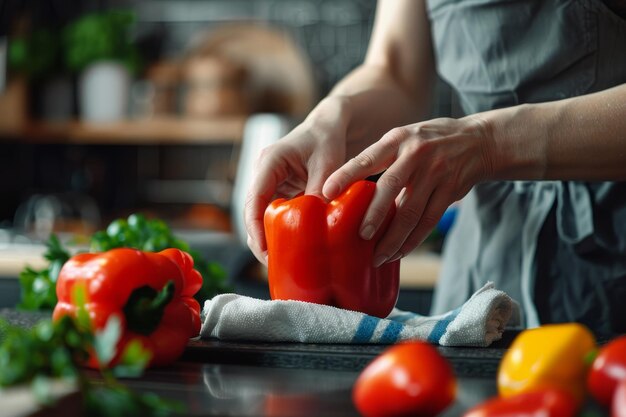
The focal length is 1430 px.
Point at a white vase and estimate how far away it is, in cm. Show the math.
Position in the image: (104, 92)
Opposite edges: (99, 122), (110, 61)
Span in pixels = √((110 - 99)² + (122 - 61)²) = 62 px
Physical span ≈ 12.6 cm
Distance = focal length × physical span / span in pixels = 1430 × 12.6 / 62 = 290.6 cm
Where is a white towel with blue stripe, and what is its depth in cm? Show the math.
Position in the image: (356, 325)
Opposite edges: (203, 322), (515, 316)
Span in pixels = √((515 - 203)² + (322 - 316)²) = 312 px
Physical span ≈ 23.7 cm
Distance = focal length × physical span / span in pixels = 1430 × 23.7 / 312 = 108.6 cm
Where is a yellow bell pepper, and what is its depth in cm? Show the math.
Position in the image: (547, 360)
Opposite edges: (498, 377), (595, 343)
Span in pixels = √((595 - 498)² + (377 - 343)²) = 103 px
Physical span ≈ 6.2 cm
Distance = focal length × physical span / span in pixels = 1430 × 6.2 / 103 = 86.1 cm
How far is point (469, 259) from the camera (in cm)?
150.0
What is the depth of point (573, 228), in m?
1.411
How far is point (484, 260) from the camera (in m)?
1.470
